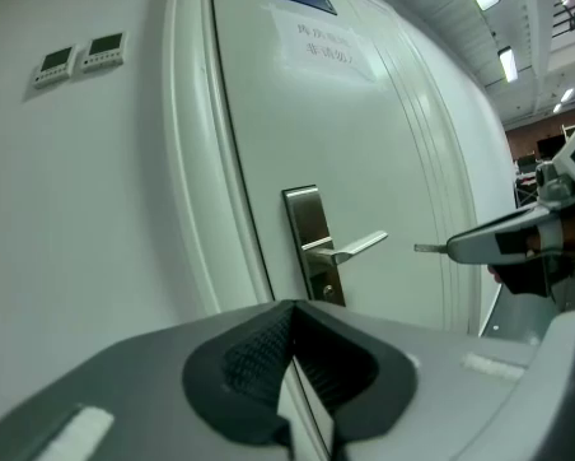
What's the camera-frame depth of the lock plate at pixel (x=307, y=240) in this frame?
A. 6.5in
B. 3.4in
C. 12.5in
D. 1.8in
C. 12.5in
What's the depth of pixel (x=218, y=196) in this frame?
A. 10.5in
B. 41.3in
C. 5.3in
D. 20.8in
A. 10.5in
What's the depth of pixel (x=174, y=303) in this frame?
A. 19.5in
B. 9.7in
B. 9.7in
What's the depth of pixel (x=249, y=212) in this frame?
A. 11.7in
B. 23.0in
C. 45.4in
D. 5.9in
A. 11.7in
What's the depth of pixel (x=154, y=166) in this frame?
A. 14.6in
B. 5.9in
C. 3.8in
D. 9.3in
D. 9.3in
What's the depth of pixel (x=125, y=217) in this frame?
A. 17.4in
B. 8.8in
B. 8.8in
